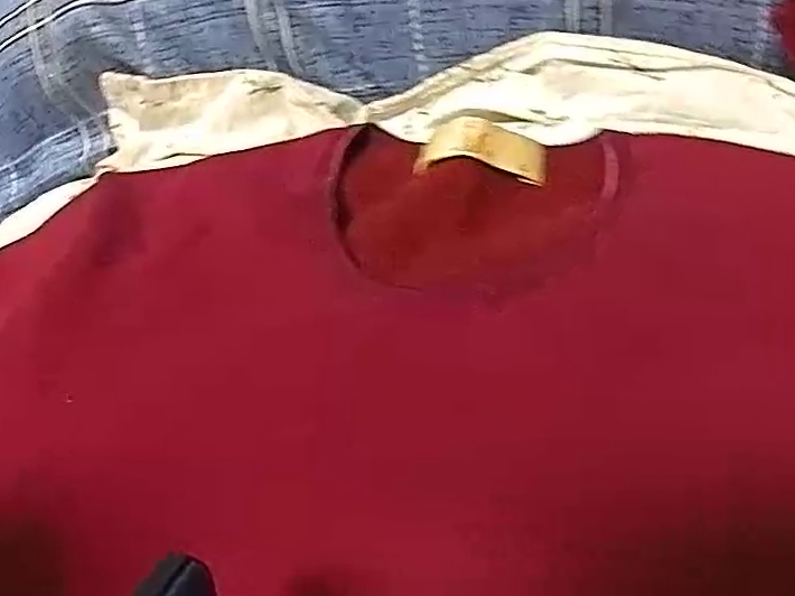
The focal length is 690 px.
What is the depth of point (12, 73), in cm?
30.9
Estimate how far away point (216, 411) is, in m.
0.17
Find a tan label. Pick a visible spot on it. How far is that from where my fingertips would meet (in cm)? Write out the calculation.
Where the fingertips would meet: at (504, 545), depth ≈ 12.9 cm
Tan label: at (484, 149), depth ≈ 23.7 cm
Forward = object depth - fingertip depth = 23.7 - 12.9 = 10.8 cm
Right of the fingertips ≈ -0.6 cm
Down from the fingertips ≈ -10.9 cm
Distance = √(forward² + right² + down²) = √(10.8² + (-0.6)² + (-10.9)²) = 15.4 cm
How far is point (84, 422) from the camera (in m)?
0.17
